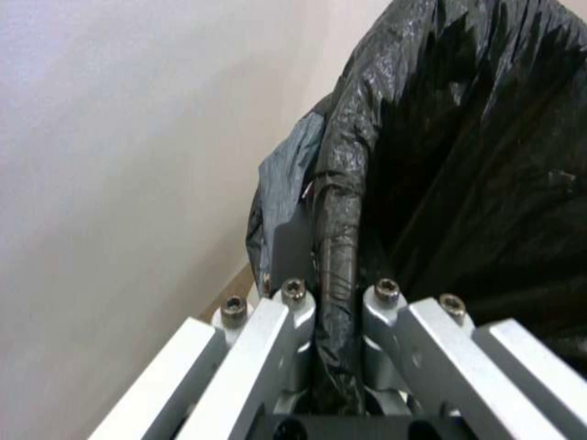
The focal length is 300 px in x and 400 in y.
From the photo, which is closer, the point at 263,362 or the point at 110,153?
the point at 263,362

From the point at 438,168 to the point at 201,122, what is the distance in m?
0.268

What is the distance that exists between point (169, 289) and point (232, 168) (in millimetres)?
161

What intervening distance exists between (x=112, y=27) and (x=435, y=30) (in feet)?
0.821

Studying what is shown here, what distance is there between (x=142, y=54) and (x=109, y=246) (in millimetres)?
164

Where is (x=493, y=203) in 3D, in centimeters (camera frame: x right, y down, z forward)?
(12.7, -0.7, 18.8)

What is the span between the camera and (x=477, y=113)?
0.533 ft

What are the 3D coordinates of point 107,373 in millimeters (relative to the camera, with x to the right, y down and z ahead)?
(-257, 162, 413)

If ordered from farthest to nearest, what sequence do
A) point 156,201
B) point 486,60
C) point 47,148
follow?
point 156,201 → point 47,148 → point 486,60

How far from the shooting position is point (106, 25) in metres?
0.245

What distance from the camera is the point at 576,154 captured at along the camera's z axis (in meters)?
0.166

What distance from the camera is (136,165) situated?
0.316 metres

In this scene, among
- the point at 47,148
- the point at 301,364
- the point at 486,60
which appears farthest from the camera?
the point at 47,148

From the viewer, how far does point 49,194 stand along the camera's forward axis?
0.879 feet

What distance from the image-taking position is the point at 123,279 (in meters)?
0.367

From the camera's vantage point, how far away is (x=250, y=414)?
0.067m

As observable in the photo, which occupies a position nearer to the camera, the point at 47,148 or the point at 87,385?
the point at 47,148

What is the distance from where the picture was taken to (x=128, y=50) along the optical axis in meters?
0.264

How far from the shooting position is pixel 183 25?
11.45 inches

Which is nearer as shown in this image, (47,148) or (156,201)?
(47,148)

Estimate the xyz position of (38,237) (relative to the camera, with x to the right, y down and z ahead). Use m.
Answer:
(-0.236, 0.013, 0.276)

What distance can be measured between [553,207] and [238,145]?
334 mm

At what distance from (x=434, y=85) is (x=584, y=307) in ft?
0.488
